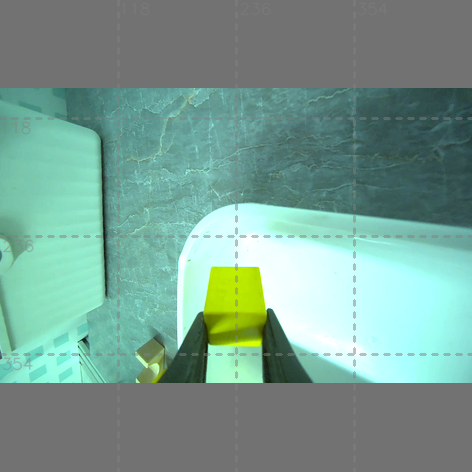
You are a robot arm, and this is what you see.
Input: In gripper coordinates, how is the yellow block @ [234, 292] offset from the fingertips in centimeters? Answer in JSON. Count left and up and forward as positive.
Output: {"left_cm": 0.0, "up_cm": 2.0, "forward_cm": 0.4}
